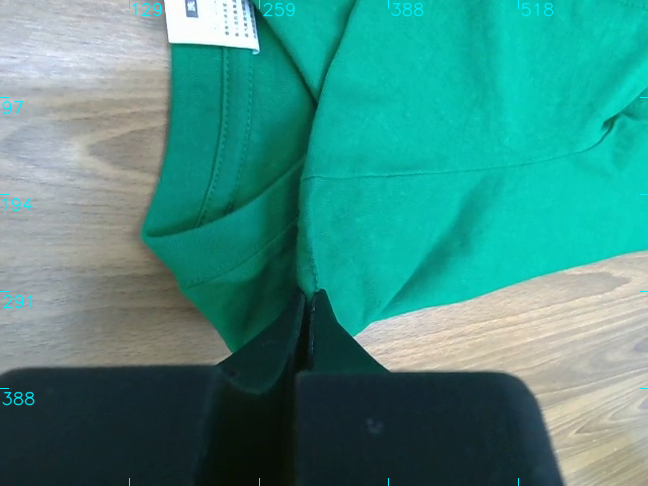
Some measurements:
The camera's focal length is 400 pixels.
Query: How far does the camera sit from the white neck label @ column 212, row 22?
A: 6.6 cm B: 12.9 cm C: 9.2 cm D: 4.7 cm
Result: B
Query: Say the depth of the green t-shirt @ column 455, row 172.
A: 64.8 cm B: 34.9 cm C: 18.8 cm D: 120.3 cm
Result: C
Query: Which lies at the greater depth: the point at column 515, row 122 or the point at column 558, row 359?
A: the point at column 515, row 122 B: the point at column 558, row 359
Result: B
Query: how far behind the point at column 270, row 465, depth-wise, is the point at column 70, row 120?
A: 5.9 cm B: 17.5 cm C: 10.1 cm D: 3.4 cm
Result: A
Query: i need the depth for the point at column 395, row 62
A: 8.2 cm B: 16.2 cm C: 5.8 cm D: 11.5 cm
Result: B
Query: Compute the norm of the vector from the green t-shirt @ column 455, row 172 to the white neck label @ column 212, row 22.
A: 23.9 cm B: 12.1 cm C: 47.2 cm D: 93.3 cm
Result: B
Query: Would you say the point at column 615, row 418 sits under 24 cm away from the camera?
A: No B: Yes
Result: A
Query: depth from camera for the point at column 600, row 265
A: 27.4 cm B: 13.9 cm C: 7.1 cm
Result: A
